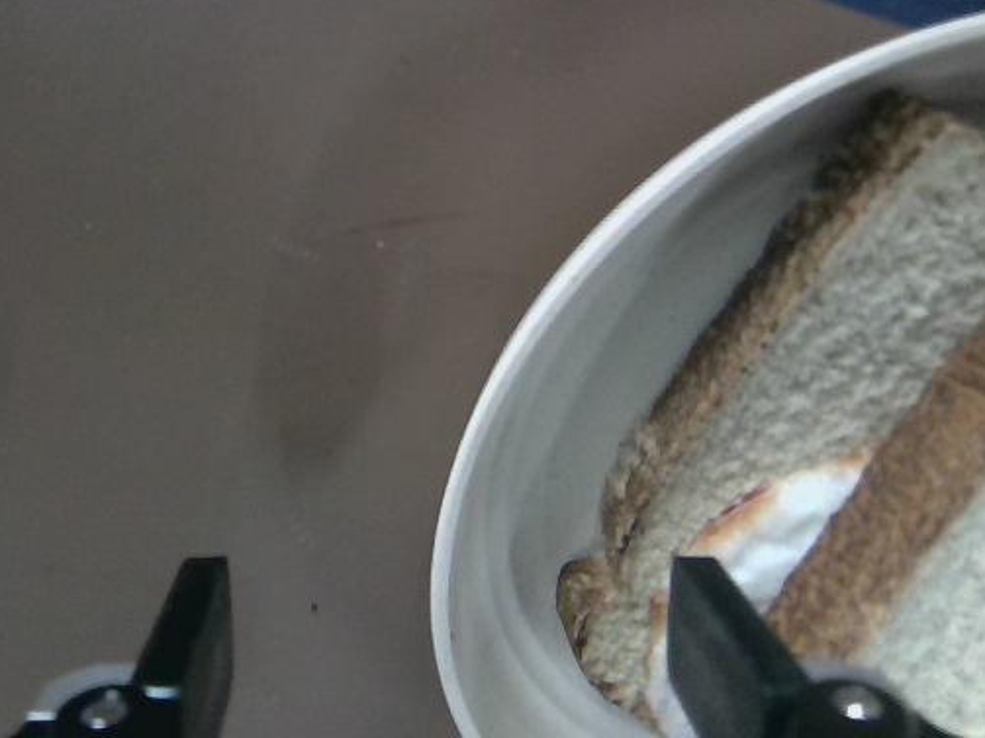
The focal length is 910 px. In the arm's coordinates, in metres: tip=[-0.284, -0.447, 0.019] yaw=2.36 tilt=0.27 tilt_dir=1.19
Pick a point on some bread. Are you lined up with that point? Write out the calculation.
Bread: at (870, 282)
Where the gripper would land: (434, 560)
Error right in the picture: about 0.074 m
Error up in the picture: about 0.052 m
Picture right, in the arm's axes = (cos(yaw), sin(yaw)) = (cos(2.36), sin(2.36)) = (-0.710, 0.704)
Picture up, in the arm's axes = (-sin(yaw), cos(yaw)) = (-0.704, -0.710)
Move = error right * picture right + error up * picture up = 0.074 * (-0.710, 0.704) + 0.052 * (-0.704, -0.710) = (-0.089, 0.015) m
New position = tip + move = (-0.284, -0.447) + (-0.089, 0.015) = (-0.373, -0.432) m
Length of the move = sqrt((-0.089)^2 + 0.015^2) = 0.090 m
Lined up (within 0.02 m)? 0.090 >= 0.02, so no
